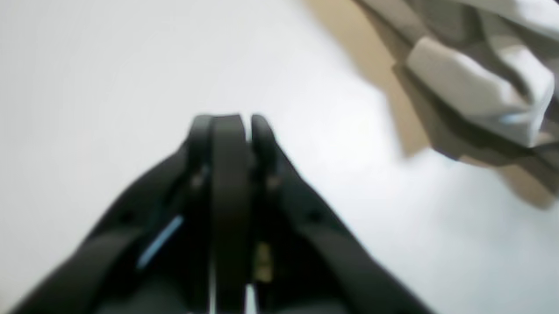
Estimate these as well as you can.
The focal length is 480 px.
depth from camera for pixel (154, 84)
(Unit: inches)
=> Looks like 7.4 inches.
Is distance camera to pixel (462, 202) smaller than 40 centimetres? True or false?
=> true
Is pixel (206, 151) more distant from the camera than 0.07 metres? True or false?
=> true
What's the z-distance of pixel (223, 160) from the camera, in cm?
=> 10.4 centimetres, roughly.
